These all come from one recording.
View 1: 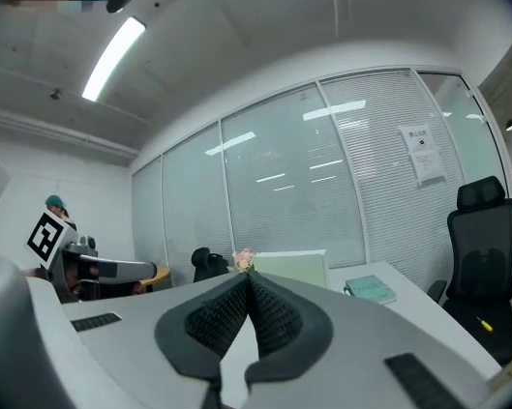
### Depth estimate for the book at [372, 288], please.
Roughly 0.56 meters

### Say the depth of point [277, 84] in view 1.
Roughly 1.34 meters

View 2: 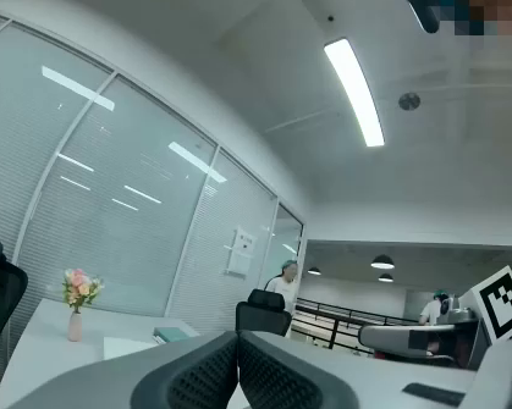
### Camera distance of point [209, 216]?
Roughly 1.74 meters

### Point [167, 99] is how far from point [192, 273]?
Roughly 1.59 meters

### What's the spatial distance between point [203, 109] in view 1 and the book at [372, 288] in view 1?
Roughly 2.42 meters

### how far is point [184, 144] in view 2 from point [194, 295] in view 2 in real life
Roughly 1.39 meters

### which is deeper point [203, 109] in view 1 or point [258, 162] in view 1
Point [203, 109] in view 1

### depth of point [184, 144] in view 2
Roughly 1.61 meters

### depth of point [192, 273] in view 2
Roughly 1.50 meters

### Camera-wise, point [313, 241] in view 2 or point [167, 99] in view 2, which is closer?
Point [167, 99] in view 2

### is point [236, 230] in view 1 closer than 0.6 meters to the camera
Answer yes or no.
No

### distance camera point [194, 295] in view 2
Roughly 1.48 meters

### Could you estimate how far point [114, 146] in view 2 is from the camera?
Roughly 1.14 meters

